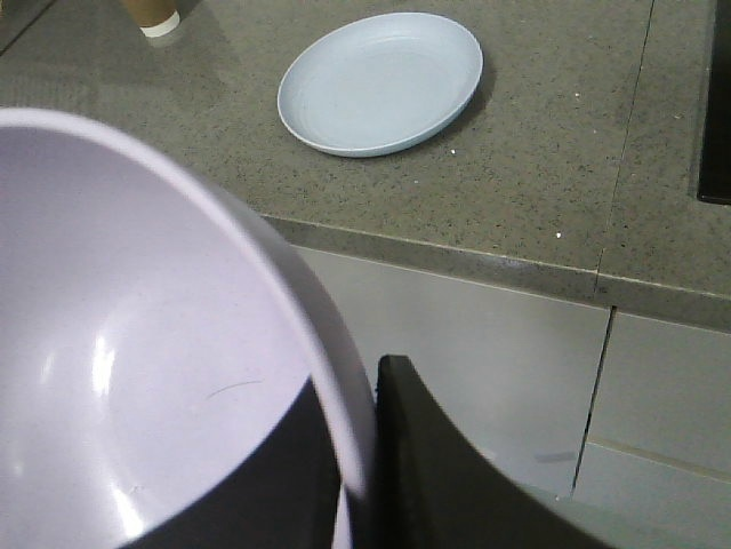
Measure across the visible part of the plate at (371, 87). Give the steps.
True size: about 22.3 cm
Endpoints: (281, 118), (481, 51)
Size in pixels = sqrt((481 - 281)^2 + (118 - 51)^2) = 211 px
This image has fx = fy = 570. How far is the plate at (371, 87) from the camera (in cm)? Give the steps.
Depth = focal length * true size / size in pixels = 570 * 22.3 / 211 = 60.2 cm
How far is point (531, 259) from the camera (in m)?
0.465
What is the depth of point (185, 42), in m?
0.814
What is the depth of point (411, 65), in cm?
64.5
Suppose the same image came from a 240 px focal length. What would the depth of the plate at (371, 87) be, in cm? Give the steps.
Depth = focal length * true size / size in pixels = 240 * 22.3 / 211 = 25.4 cm
